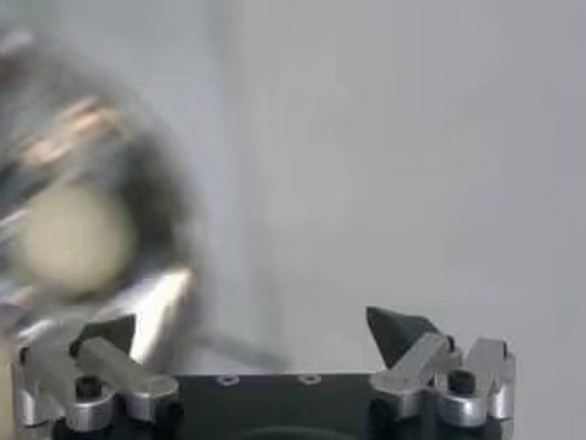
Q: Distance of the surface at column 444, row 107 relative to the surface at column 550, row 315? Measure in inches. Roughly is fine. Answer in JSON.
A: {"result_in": 7}
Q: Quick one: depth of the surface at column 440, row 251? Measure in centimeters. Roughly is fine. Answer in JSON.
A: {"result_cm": 47}
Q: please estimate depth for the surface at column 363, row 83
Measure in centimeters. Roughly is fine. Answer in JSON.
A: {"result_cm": 56}
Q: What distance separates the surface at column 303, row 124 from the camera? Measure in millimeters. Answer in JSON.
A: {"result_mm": 629}
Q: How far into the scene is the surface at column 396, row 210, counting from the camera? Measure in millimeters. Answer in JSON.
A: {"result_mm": 514}
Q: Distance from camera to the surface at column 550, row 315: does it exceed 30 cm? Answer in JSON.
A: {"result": true}
